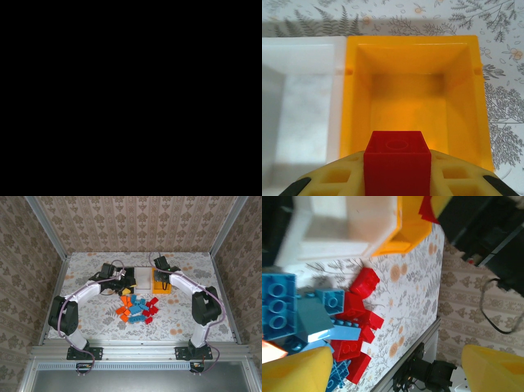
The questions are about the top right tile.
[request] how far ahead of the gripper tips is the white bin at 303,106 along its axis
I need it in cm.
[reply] 12 cm
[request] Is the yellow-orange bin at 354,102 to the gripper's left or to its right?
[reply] left
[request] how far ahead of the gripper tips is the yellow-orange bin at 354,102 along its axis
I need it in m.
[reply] 0.05 m
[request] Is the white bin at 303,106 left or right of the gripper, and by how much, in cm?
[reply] left 12 cm
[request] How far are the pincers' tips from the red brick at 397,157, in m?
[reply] 0.03 m
